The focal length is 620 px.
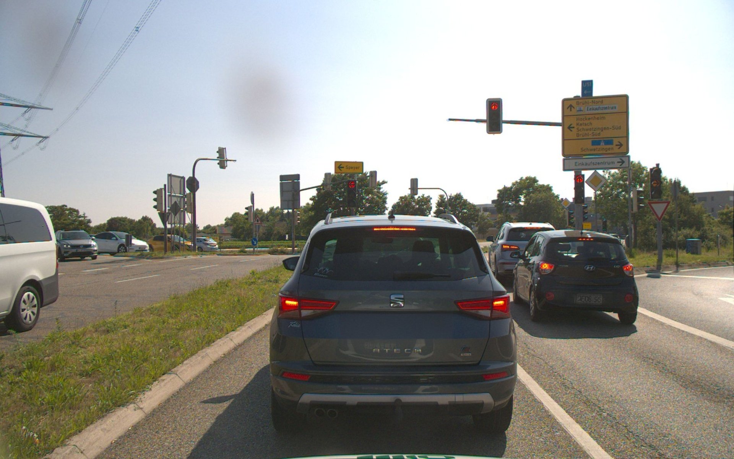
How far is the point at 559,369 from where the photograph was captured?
21.8 feet

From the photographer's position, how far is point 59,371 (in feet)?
19.0

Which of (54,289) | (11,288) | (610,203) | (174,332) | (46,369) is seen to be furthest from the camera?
(610,203)

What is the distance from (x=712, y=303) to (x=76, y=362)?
12.0 m

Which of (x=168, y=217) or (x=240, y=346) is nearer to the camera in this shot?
(x=240, y=346)

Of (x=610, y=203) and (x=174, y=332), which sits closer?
(x=174, y=332)

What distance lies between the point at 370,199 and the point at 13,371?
62.6 meters

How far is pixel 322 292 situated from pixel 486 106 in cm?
2198

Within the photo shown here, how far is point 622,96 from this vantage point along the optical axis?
24.0 meters

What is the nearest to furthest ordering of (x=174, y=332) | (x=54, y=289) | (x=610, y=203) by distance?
(x=174, y=332), (x=54, y=289), (x=610, y=203)

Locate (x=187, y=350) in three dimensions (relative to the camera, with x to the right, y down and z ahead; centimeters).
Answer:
(-206, 132, 683)

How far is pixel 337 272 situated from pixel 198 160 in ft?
114

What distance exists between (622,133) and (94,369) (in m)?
22.5

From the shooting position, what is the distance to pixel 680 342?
27.6ft

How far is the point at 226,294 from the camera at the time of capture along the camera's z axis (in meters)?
12.4

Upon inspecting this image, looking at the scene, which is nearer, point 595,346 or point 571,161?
point 595,346

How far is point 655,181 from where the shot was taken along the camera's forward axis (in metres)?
66.6

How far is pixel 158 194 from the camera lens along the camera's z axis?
32.4 m

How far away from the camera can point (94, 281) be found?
17938 mm

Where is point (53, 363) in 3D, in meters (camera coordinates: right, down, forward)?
(-3.03, 1.25, 5.85)

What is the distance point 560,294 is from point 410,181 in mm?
41999

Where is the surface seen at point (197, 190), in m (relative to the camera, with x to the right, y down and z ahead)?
(-10.53, -2.02, 37.00)

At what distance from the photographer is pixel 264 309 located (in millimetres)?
10527
